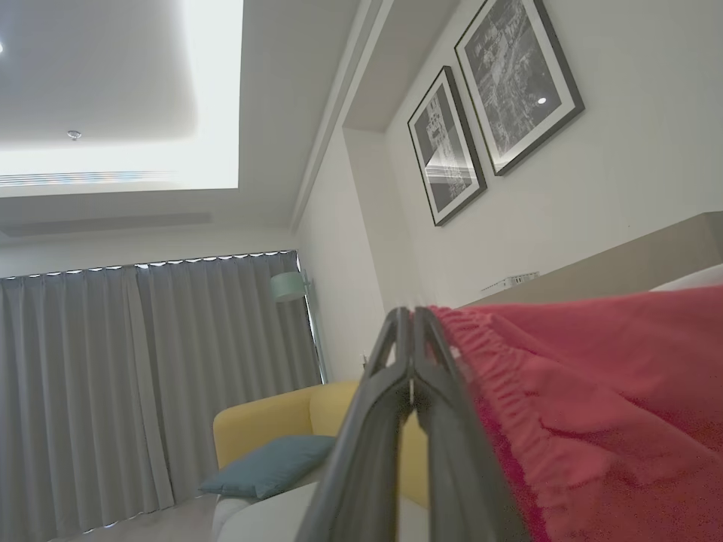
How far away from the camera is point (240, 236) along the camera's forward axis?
3.985 m

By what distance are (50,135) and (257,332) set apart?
2125 mm

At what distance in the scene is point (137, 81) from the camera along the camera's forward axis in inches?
88.10

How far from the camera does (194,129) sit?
267.8 cm

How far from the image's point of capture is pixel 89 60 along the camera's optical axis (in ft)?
6.753

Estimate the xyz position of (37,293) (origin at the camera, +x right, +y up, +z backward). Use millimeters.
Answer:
(-2688, -194, -3289)

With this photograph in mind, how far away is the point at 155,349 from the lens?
3.412 metres

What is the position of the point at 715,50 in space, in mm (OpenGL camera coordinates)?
(810, 515, -736)

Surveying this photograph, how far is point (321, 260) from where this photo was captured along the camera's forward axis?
3.209 m

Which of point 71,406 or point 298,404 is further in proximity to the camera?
point 71,406

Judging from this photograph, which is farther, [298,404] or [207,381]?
[207,381]

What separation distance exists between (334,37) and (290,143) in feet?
3.090

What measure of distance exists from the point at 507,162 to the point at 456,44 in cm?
64.0

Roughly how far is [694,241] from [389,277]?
155.6 centimetres

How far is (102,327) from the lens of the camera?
334.6cm

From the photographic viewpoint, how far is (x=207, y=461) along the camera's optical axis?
322.6cm
